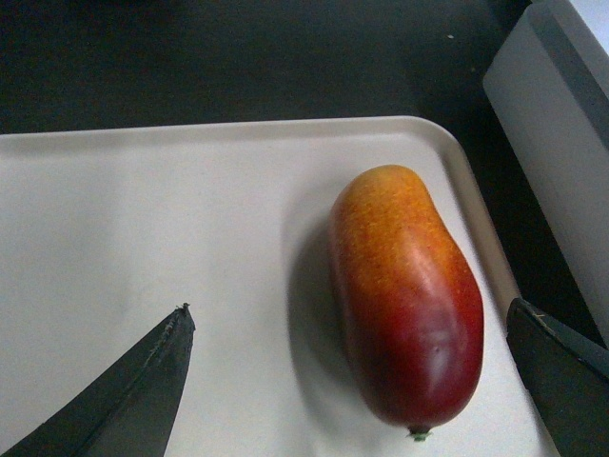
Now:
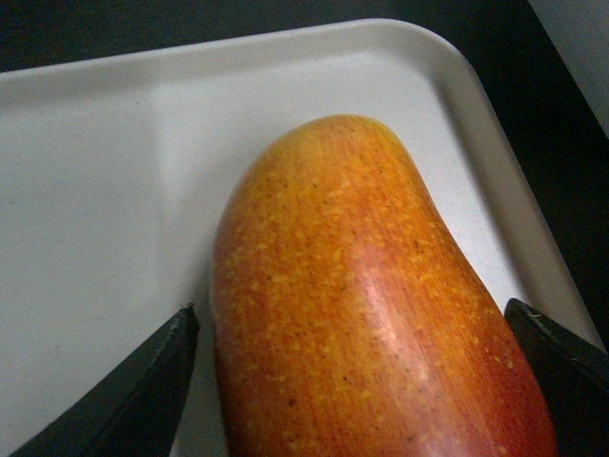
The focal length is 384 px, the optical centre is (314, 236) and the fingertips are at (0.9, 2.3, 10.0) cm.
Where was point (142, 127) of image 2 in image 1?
[272, 160]
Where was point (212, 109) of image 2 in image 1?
[311, 156]
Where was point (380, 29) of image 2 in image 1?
[410, 121]
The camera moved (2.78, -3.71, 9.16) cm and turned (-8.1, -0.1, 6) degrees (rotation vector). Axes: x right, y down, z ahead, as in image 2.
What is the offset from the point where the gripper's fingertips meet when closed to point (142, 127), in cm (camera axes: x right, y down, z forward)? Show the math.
In image 1: (272, 160)
Lens distortion: small
Corrected for the turn = (272, 160) rotated by (8.1, 0.1, -6) degrees = (260, 107)
Parallax in x = 260 - 142 = 118 px
Pixels from centre = 260 - 314 = -54 px
Depth = (focal length * move right - pixels from centre * move ahead) / parallax = (384 * 2.78 - (-54) * 9.16) / 118 = (1067.52 - (-494.64)) / 118 = 1562.16 / 118 = 13.2 cm
Right of the camera = (x - centre x) * depth / focal length = (142 - 314) * 13.2 / 384 = -5.9 cm
Down from the camera = (y - centre y) * depth / focal length = (127 - 236) * 13.2 / 384 = -3.7 cm
From the fingertips = (right, down, depth) - fingertips = (-5.9, -3.7, 13.2) - (0.9, 2.3, 10.0) = (-6.8, -6.0, 3.2) cm
Is that point where the fingertips would close? no
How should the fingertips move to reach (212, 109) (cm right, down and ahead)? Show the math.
In image 1: (311, 156)
Lens distortion: small
Corrected for the turn = (311, 156) rotated by (8.1, 0.1, -6) degrees = (300, 98)
Parallax in x = 300 - 212 = 88 px
Pixels from centre = 300 - 314 = -14 px
Depth = (focal length * move right - pixels from centre * move ahead) / parallax = (384 * 2.78 - (-14) * 9.16) / 88 = (1067.52 - (-128.24)) / 88 = 1195.76 / 88 = 13.6 cm
Right of the camera = (x - centre x) * depth / focal length = (212 - 314) * 13.6 / 384 = -3.6 cm
Down from the camera = (y - centre y) * depth / focal length = (109 - 236) * 13.6 / 384 = -4.5 cm
From the fingertips = (right, down, depth) - fingertips = (-3.6, -4.5, 13.6) - (0.9, 2.3, 10.0) = (-4.5, -6.8, 3.6) cm
Is that point where the fingertips would close? no
